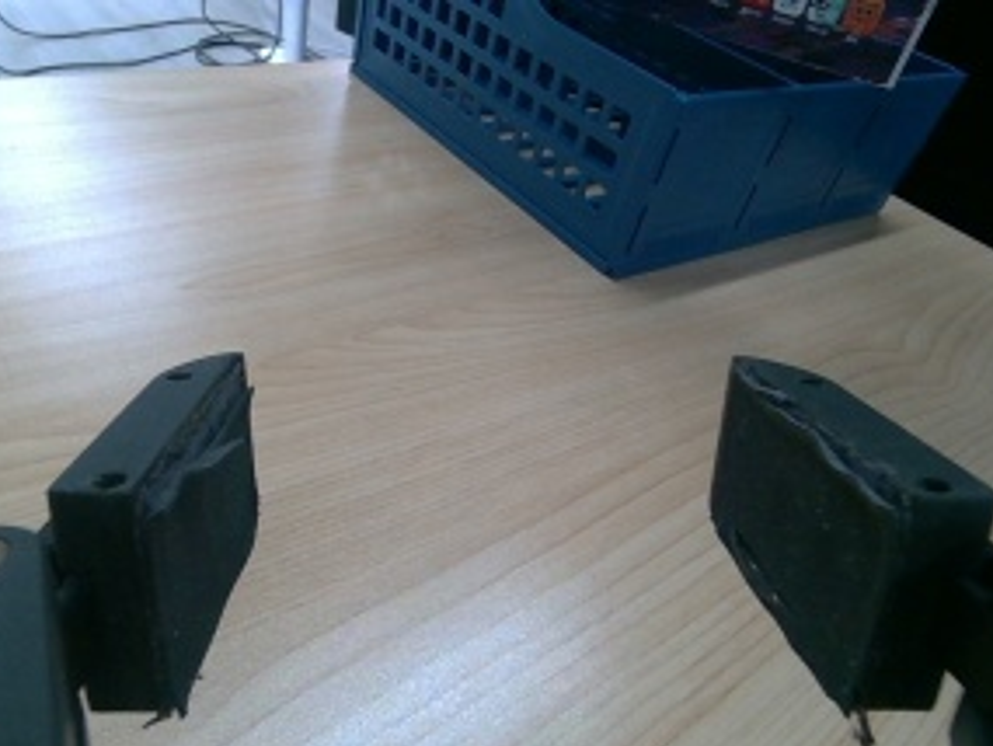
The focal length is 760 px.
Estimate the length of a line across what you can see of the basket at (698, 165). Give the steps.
Real size: about 29.3 cm
Opposite edges: (413, 116), (892, 184)
Size in pixels = sqrt((892 - 413)^2 + (184 - 116)^2) = 484 px
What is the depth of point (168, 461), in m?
0.080
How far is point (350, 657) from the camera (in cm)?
19.7
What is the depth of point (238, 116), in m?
0.414
